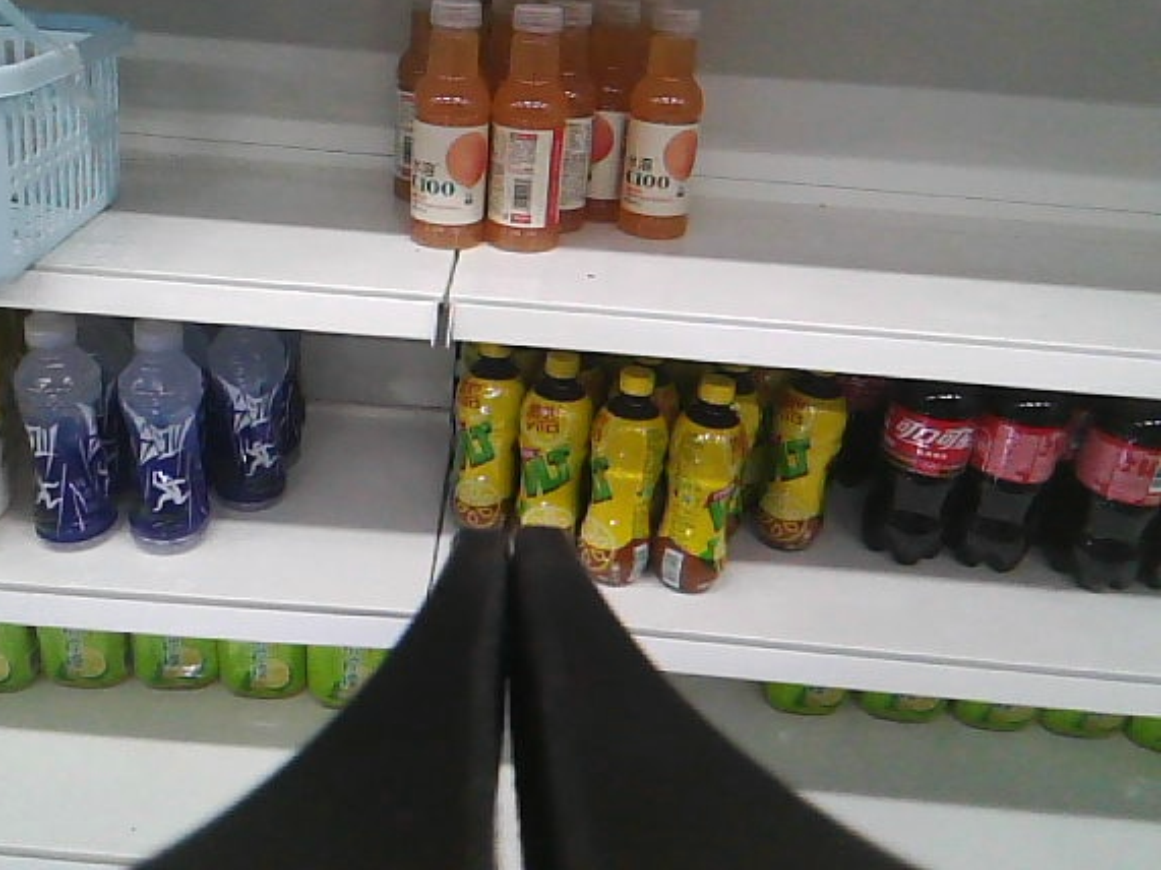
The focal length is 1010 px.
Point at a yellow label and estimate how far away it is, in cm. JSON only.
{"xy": [554, 427], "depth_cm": 88.7}
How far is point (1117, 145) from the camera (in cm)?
101.6
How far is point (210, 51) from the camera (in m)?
1.021
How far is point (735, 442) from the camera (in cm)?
86.4
